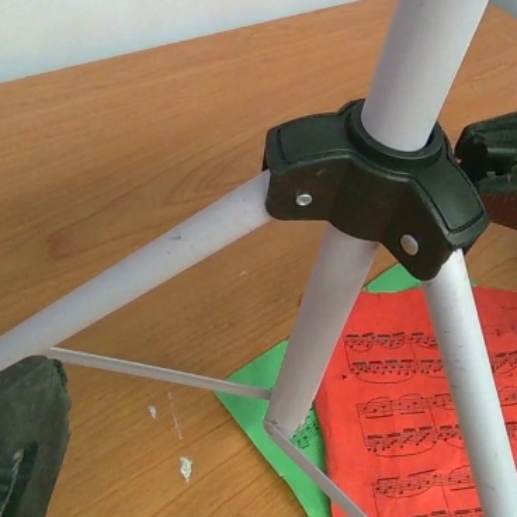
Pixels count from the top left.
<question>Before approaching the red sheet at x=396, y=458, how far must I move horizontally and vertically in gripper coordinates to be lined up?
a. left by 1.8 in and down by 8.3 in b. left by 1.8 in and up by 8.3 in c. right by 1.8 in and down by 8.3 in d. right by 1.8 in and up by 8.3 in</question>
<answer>c</answer>
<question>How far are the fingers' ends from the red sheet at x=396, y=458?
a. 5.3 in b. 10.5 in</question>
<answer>b</answer>
